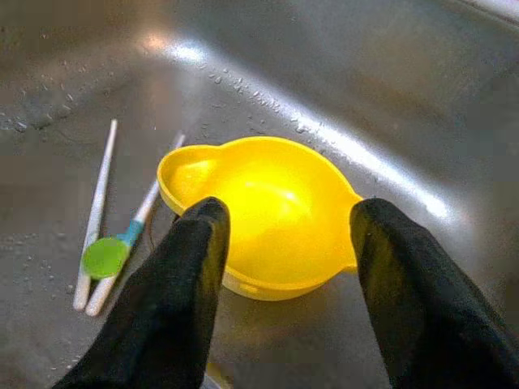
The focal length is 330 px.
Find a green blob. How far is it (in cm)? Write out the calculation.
Position in the image: (105, 255)
Edge pixels: (94, 278), (114, 238)
Size in the image = √((114 - 94)² + (278 - 238)²) = 45 px
Real size ≈ 2.6 cm
Depth = focal length · real size / size in the image = 330 · 2.6 / 45 = 19.1 cm
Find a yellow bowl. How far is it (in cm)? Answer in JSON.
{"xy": [289, 200], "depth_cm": 23.2}
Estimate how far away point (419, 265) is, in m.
0.07
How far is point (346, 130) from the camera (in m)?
0.27
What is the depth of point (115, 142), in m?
0.24
